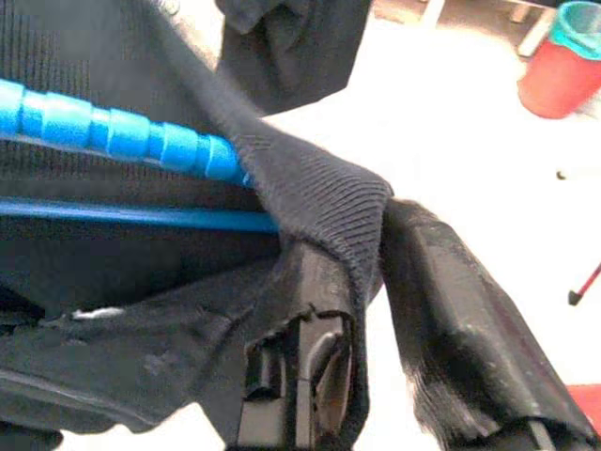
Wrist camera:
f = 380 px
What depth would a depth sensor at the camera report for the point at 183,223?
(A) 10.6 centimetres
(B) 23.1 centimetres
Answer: (A)
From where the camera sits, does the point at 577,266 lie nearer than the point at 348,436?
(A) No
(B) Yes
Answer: (A)
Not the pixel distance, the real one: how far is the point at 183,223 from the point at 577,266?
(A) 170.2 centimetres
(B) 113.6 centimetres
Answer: (B)
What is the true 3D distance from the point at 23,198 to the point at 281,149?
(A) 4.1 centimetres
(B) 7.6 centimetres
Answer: (B)
